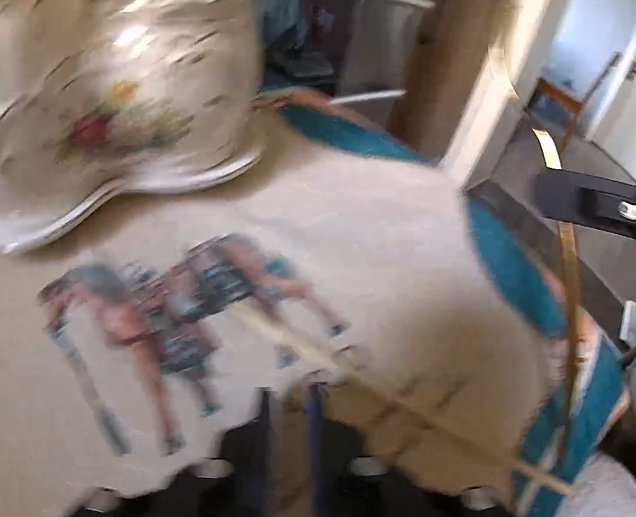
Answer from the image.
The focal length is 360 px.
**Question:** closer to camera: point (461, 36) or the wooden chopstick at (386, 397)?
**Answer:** wooden chopstick at (386, 397)

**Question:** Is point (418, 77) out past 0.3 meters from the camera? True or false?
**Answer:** True

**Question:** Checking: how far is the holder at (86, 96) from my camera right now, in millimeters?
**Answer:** 118

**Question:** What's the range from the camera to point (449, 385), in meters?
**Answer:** 0.150

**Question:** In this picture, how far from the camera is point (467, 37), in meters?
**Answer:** 0.778

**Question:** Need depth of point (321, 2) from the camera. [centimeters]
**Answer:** 46.0

